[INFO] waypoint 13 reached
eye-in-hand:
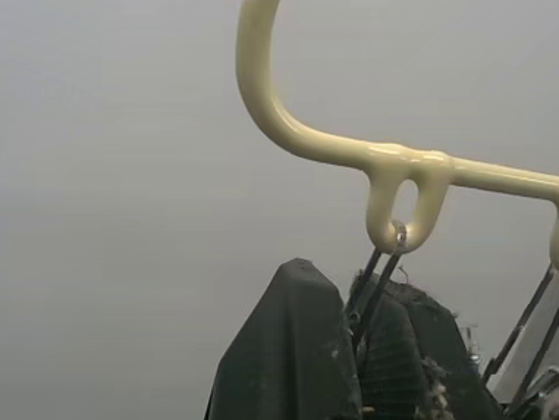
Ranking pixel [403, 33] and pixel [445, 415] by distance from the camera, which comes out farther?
The farther one is pixel [403, 33].
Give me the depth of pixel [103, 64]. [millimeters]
I'd say 616 mm.
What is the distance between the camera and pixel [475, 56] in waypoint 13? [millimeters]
Looks like 678 mm.
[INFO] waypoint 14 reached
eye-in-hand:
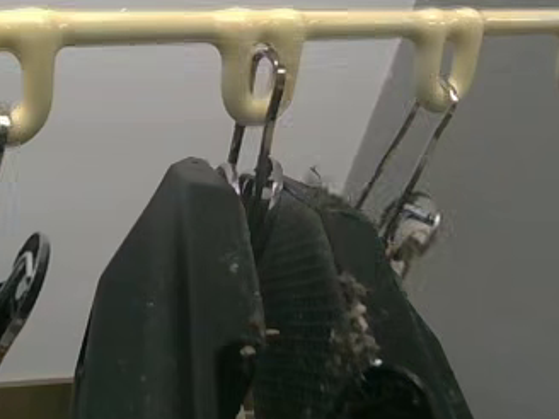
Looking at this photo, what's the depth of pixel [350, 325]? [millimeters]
Pixel [350, 325] sits about 70 mm away.
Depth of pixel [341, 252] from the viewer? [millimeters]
Looks like 79 mm.
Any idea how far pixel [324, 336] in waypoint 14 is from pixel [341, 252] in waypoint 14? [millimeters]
About 11 mm, straight-line.
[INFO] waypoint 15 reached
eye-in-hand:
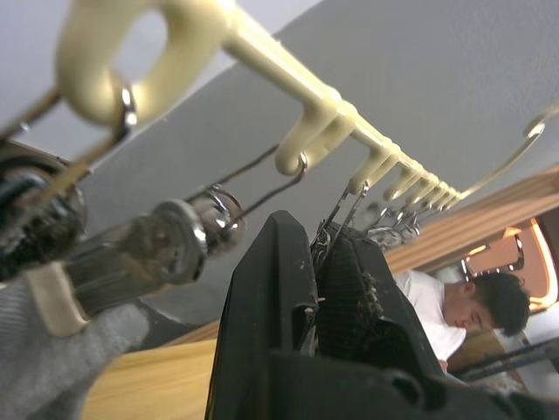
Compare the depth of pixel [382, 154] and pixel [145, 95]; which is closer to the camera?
Pixel [145, 95] is nearer.
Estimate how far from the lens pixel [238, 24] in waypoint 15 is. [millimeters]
It's roughly 65 mm from the lens.
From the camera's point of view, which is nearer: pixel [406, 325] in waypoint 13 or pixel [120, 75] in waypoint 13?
It looks like pixel [406, 325] in waypoint 13 is nearer.
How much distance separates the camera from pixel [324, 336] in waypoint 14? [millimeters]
72 mm from the camera.
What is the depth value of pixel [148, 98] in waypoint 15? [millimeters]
Estimated at 68 mm.
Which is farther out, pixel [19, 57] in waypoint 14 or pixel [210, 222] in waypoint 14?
Pixel [19, 57] in waypoint 14 is more distant.
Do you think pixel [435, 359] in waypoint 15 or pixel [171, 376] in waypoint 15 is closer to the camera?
That's pixel [435, 359] in waypoint 15.
